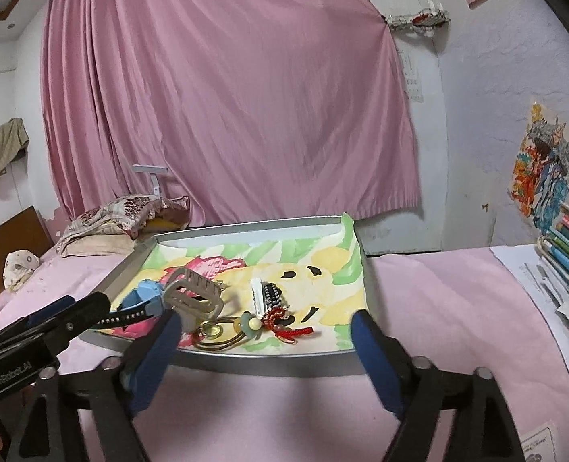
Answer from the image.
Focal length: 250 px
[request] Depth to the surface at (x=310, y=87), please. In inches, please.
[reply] The depth is 39.8in.
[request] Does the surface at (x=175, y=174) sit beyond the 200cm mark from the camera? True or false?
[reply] False
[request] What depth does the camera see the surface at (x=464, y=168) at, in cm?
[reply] I'd say 91.9cm.
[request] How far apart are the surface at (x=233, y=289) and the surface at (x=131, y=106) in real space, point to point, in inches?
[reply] About 55.2in, straight-line.
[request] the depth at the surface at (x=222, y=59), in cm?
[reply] The camera is 98.4cm from the surface at (x=222, y=59).
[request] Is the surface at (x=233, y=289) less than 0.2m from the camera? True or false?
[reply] False
